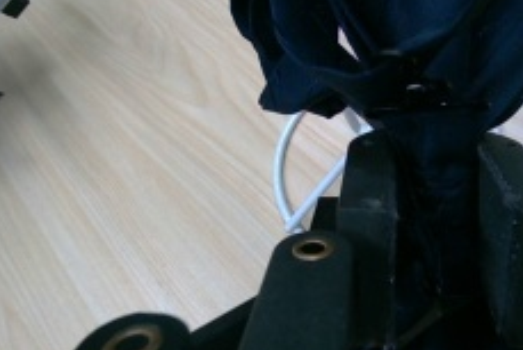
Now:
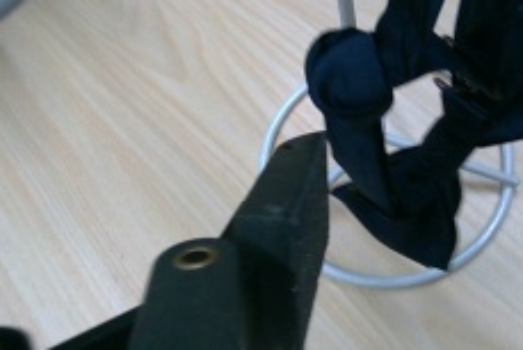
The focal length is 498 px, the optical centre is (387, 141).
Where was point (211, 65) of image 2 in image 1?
[228, 89]
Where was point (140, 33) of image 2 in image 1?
[168, 70]
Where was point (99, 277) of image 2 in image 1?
[146, 284]
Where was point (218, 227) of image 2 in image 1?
[244, 232]
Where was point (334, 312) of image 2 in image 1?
hidden
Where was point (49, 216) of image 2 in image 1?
[104, 235]
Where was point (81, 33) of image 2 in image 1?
[120, 76]
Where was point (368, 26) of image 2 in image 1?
hidden
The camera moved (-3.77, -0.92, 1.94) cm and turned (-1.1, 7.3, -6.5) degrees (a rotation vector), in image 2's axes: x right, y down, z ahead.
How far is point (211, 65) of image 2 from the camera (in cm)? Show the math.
In image 1: (228, 89)
Lens distortion: small
With the camera's turn undone = (228, 89) rotated by (1.1, -7.3, 6.5) degrees = (162, 54)
Parallax in x = 162 − 211 = -49 px
Pixels from centre = 162 − 387 = -225 px
Depth = (focal length × move right − pixels from centre × move ahead) / parallax = (498 × (-3.77) − (-225) × 1.94) / (-49) = (-1877.46 − (-436.5)) / (-49) = -1440.96 / (-49) = 29.4 cm
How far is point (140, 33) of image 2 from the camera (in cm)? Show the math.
In image 1: (168, 70)
Lens distortion: small
With the camera's turn undone = (168, 70) rotated by (1.1, -7.3, 6.5) degrees = (98, 25)
Parallax in x = 98 − 140 = -42 px
Pixels from centre = 98 − 387 = -289 px
Depth = (focal length × move right − pixels from centre × move ahead) / parallax = (498 × (-3.77) − (-289) × 1.94) / (-42) = (-1877.46 − (-560.66)) / (-42) = -1316.8 / (-42) = 31.4 cm
